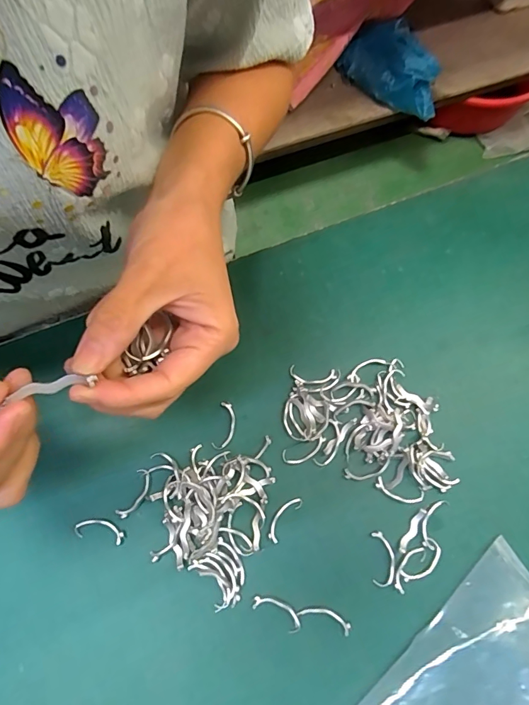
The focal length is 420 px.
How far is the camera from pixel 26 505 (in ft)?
0.917

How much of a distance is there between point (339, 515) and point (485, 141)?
137.9 cm

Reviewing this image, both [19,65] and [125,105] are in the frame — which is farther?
[125,105]

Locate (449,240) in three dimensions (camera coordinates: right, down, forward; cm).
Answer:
(15.4, -9.4, 34.9)

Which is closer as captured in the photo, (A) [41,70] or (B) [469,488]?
(A) [41,70]

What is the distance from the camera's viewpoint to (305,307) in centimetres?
33.1

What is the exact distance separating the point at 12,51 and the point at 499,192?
0.371 m

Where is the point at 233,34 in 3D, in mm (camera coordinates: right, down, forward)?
(-20, -201, 265)

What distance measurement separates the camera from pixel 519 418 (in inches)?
12.09

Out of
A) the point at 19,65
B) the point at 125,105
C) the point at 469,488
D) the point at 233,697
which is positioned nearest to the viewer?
the point at 19,65

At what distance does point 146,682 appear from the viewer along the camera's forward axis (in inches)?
9.99

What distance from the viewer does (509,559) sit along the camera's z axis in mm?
271

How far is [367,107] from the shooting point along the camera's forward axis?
3.431 feet

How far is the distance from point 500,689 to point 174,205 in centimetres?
31.8

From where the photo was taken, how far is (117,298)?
0.174m

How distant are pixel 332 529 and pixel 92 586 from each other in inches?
6.27

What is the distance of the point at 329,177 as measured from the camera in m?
1.236

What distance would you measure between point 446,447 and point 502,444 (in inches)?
1.63

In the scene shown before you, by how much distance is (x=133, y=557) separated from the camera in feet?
0.895

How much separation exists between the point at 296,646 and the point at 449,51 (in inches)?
54.59

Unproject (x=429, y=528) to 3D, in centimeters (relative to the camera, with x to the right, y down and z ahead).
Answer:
(11.2, 11.9, 28.4)

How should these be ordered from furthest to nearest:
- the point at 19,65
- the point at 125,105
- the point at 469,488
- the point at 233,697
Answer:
the point at 469,488
the point at 233,697
the point at 125,105
the point at 19,65
